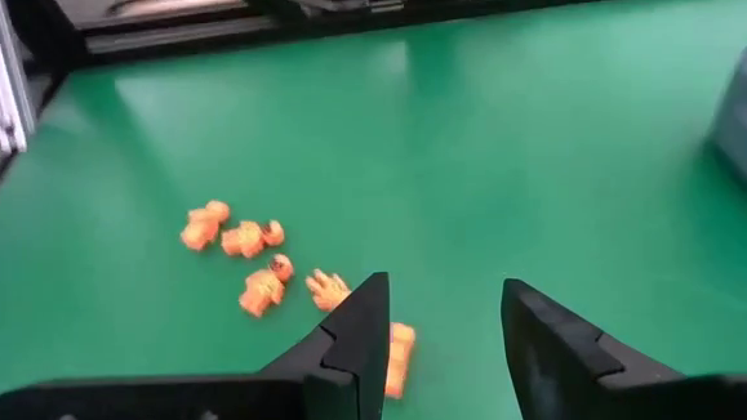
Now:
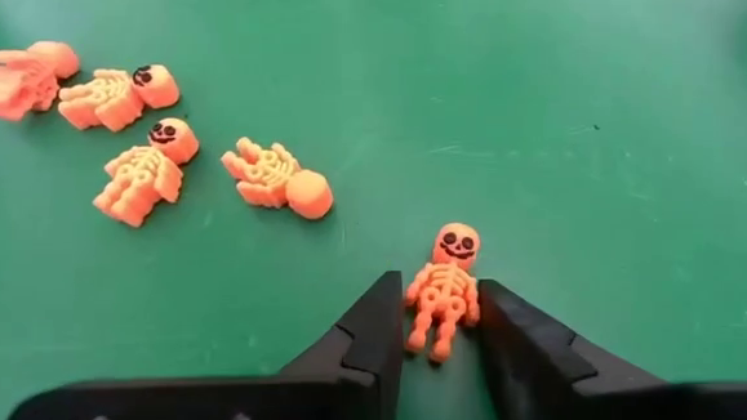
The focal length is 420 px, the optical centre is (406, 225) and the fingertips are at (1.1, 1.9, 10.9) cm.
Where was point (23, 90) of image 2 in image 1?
[204, 233]
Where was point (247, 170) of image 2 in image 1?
[318, 288]
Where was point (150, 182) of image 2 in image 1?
[266, 291]
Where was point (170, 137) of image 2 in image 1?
[279, 266]
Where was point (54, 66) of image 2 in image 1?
[218, 217]
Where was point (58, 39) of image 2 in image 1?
[221, 199]
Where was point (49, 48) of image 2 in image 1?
[216, 205]
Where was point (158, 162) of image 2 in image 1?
[271, 280]
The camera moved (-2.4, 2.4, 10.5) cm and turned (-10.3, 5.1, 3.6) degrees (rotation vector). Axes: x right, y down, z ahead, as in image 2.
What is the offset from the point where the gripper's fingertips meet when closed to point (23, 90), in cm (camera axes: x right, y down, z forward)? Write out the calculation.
In image 1: (204, 233)
Lens distortion: small
Corrected for the turn = (204, 233) rotated by (10.3, -5.1, -3.6) degrees = (152, 170)
Disparity in x = 152 − 23 = 129 px
Pixels from centre = 152 − 406 = -254 px
Depth = (focal length × move right − pixels from centre × move ahead) / disparity = (420 × (-2.4) − (-254) × 10.5) / 129 = (-1008 − (-2667)) / 129 = 1659 / 129 = 12.9 cm
Right of the camera = (x − centre x) × depth / focal length = (23 − 406) × 12.9 / 420 = -11.8 cm
Down from the camera = (y − centre y) × depth / focal length = (90 − 225) × 12.9 / 420 = -4.1 cm
From the fingertips = (right, down, depth) − fingertips = (-11.8, -4.1, 12.9) − (1.1, 1.9, 10.9) = (-12.9, -6.0, 2.0) cm
Between the fingers? no
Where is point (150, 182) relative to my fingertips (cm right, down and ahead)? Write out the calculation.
In image 1: (266, 291)
Lens distortion: small
Corrected for the turn = (266, 291) rotated by (10.3, -5.1, -3.6) degrees = (228, 226)
Disparity in x = 228 − 150 = 78 px
Pixels from centre = 228 − 406 = -178 px
Depth = (focal length × move right − pixels from centre × move ahead) / disparity = (420 × (-2.4) − (-178) × 10.5) / 78 = (-1008 − (-1869)) / 78 = 861 / 78 = 11.0 cm
Right of the camera = (x − centre x) × depth / focal length = (150 − 406) × 11.0 / 420 = -6.7 cm
Down from the camera = (y − centre y) × depth / focal length = (182 − 225) × 11.0 / 420 = -1.1 cm
From the fingertips = (right, down, depth) − fingertips = (-6.7, -1.1, 11.0) − (1.1, 1.9, 10.9) = (-7.8, -3.0, 0.1) cm
Between the fingers? no
